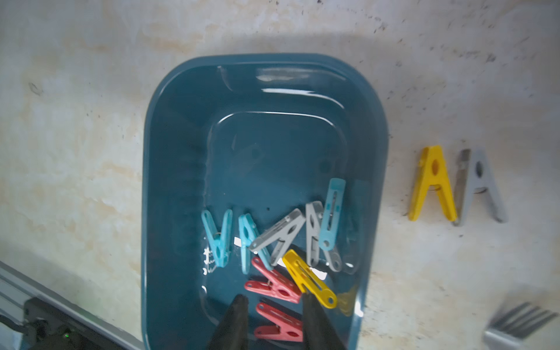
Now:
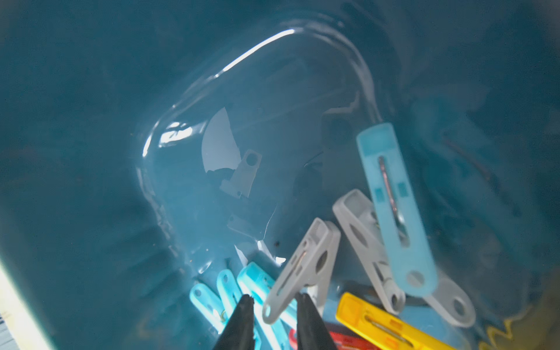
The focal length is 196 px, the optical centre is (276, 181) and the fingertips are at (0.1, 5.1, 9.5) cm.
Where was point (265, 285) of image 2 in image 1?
[253, 229]
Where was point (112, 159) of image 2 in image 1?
[205, 117]
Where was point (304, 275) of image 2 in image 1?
[281, 233]
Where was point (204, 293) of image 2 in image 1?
[208, 217]
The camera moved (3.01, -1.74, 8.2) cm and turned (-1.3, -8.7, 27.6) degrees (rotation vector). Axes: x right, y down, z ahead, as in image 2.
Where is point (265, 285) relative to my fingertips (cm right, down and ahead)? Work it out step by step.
Match in image 1: (253, 229)
Lens distortion: small
Corrected for the turn = (253, 229) rotated by (1.3, 8.7, -27.6) degrees = (305, 223)
Parallax in y = 223 - 285 = -62 px
Pixels from centre = 223 - 181 = 42 px
Depth = (focal length · move down - pixels from centre · move ahead) / parallax = (196 · (-1.74) - 42 · 8.2) / (-62) = (-341.04 - 344.4) / (-62) = -685.44 / (-62) = 11.1 cm
Right of the camera ≈ -0.6 cm
Down from the camera ≈ 5.4 cm
Offset = (right, down, depth) - fingertips = (-0.6, 5.4, 11.1) - (0.1, 5.1, 9.5) = (-0.7, 0.3, 1.6) cm
Between the fingers? maybe
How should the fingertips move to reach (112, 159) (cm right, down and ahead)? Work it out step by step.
Match in image 1: (205, 117)
Lens distortion: small
Corrected for the turn = (205, 117) rotated by (1.3, 8.7, -27.6) degrees = (215, 147)
Parallax in x = 215 - 112 = 103 px
Pixels from centre = 215 - 276 = -61 px
Depth = (focal length · move right - pixels from centre · move ahead) / parallax = (196 · 3.01 - (-61) · 8.2) / 103 = (589.96 - (-500.2)) / 103 = 1090.16 / 103 = 10.6 cm
Right of the camera = (x - centre x) · depth / focal length = (112 - 276) · 10.6 / 196 = -8.9 cm
Down from the camera = (y - centre y) · depth / focal length = (159 - 181) · 10.6 / 196 = -1.2 cm
Offset = (right, down, depth) - fingertips = (-8.9, -1.2, 10.6) - (0.1, 5.1, 9.5) = (-9.0, -6.3, 1.1) cm
Between the fingers? no
